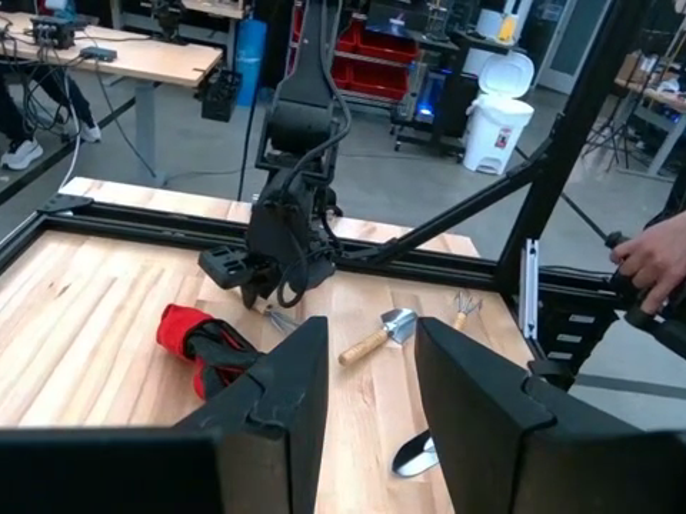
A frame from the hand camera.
[request] Which is nearer to the camera, would you say: the spot at pixel (489,102) or the spot at pixel (85,147)?
[reply] the spot at pixel (85,147)
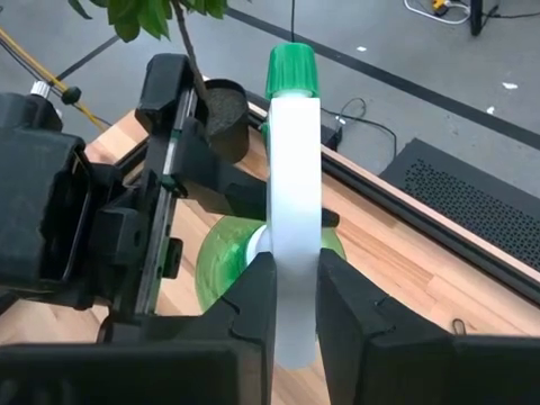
[request] Which is nearer to the camera, would you say: the spot at pixel (72,335) or the spot at pixel (449,46)?
[reply] the spot at pixel (72,335)
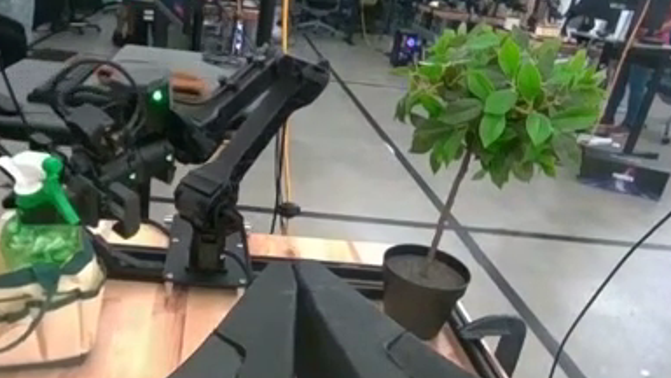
[request] Which is nearer to the camera, would you say: the spot at pixel (364,189) or the spot at pixel (467,83)?
[reply] the spot at pixel (467,83)
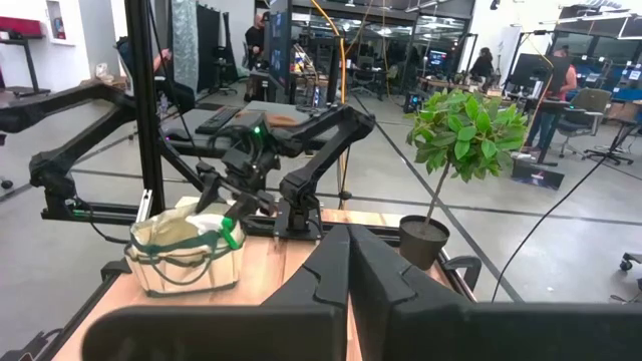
[request] Which is nearer to the camera, would you say: the spot at pixel (28,262) or the spot at pixel (23,182)?
[reply] the spot at pixel (28,262)
